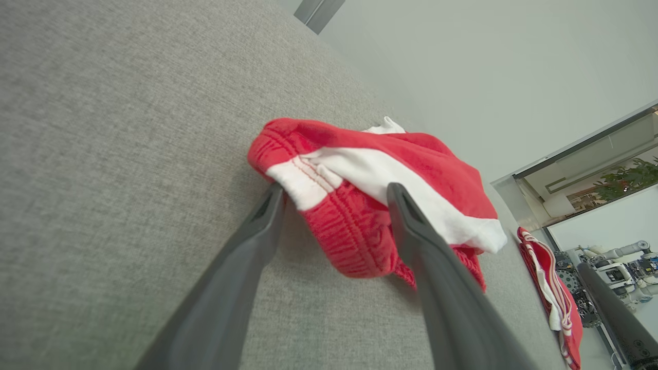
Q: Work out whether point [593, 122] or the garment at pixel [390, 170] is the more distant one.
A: Point [593, 122].
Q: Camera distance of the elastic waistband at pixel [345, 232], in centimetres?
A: Approximately 10.0 centimetres.
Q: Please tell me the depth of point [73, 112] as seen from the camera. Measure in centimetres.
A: Approximately 9.1 centimetres.
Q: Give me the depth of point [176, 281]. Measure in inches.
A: Approximately 3.5 inches.
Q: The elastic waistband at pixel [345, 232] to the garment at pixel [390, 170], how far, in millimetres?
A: Approximately 36 millimetres.
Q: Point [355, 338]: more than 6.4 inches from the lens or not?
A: No.
